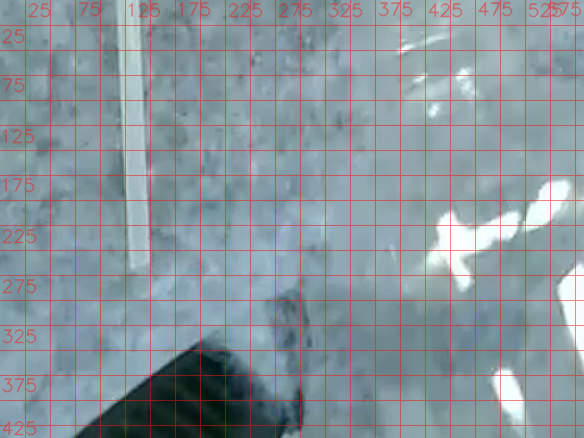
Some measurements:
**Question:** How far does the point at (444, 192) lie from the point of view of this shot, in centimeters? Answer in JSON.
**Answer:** {"result_cm": 12.7}

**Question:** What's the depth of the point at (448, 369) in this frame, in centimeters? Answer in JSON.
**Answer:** {"result_cm": 13.2}

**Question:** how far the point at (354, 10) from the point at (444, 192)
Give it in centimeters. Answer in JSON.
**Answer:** {"result_cm": 2.9}

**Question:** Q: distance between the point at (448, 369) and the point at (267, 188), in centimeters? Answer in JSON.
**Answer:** {"result_cm": 3.8}

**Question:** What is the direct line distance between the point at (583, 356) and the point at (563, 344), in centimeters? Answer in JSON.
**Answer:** {"result_cm": 0.3}

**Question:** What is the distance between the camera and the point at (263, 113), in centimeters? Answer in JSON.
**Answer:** {"result_cm": 12.8}

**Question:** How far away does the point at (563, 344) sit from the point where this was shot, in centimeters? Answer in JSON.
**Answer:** {"result_cm": 12.9}

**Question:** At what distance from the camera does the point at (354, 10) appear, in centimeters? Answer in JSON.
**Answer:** {"result_cm": 12.3}

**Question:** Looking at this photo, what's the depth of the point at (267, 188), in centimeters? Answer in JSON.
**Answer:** {"result_cm": 13.0}

